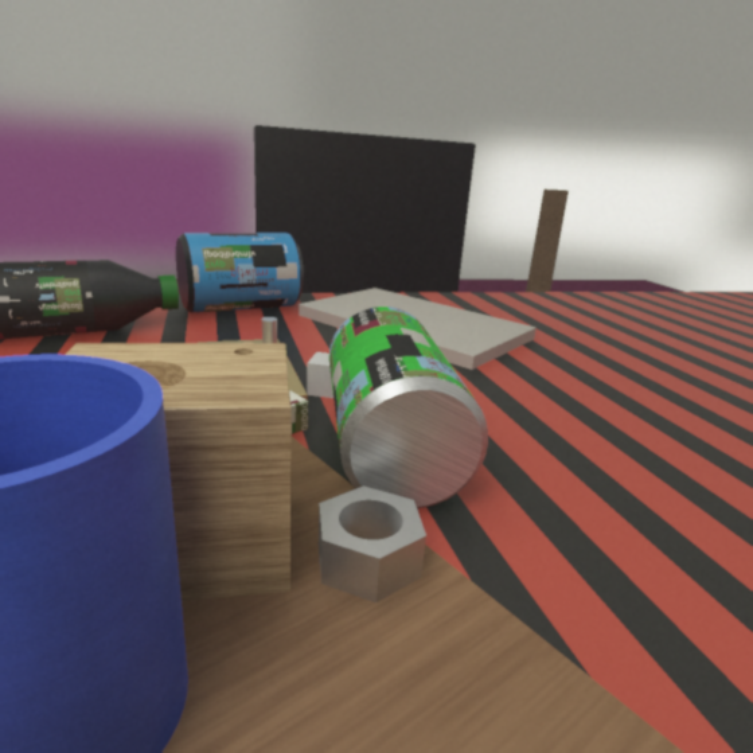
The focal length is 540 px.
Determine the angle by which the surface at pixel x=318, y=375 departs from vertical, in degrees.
0
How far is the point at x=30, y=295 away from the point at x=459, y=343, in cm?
33.1
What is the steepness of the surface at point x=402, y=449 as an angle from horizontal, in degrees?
90
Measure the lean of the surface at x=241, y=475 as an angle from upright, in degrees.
0
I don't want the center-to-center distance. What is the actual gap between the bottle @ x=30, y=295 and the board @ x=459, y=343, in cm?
11.5
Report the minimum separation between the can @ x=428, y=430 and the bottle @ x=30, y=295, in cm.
19.6
